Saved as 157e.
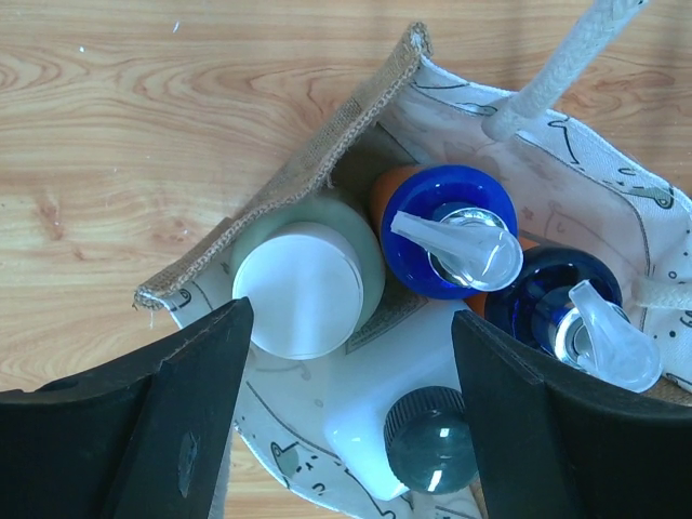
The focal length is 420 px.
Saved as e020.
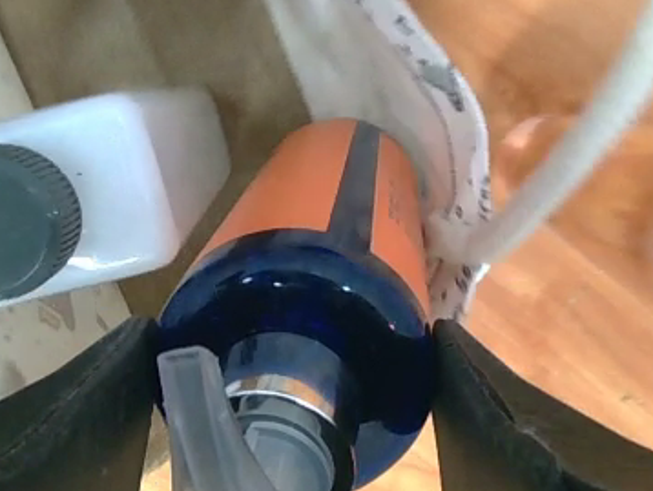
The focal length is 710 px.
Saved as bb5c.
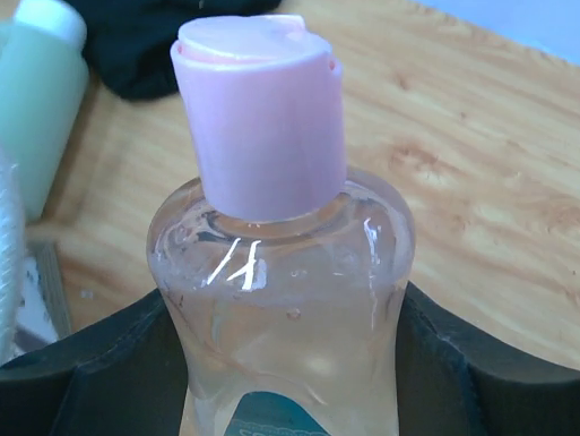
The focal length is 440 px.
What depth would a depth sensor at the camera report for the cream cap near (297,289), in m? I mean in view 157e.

0.149

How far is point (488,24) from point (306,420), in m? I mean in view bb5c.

0.386

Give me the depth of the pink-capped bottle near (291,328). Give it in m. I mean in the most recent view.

0.103

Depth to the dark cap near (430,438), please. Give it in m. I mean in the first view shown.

0.135

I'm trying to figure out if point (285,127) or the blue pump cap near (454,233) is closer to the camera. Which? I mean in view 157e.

blue pump cap near (454,233)

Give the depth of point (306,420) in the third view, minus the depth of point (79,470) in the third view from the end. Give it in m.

0.050

